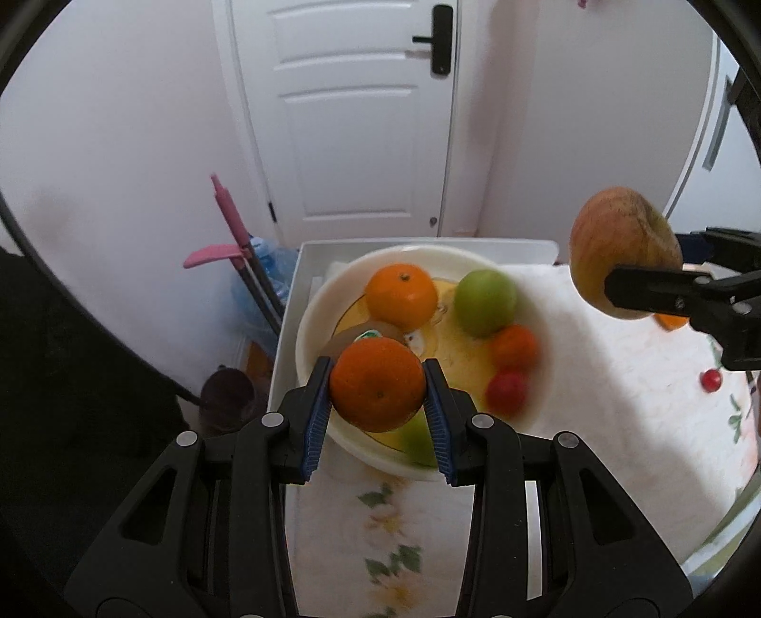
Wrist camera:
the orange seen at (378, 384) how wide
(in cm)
3.4 cm

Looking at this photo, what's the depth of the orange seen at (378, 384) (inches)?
3.6 in

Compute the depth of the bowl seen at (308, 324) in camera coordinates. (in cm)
21.0 cm

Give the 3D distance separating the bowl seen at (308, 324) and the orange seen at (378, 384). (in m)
0.129 m

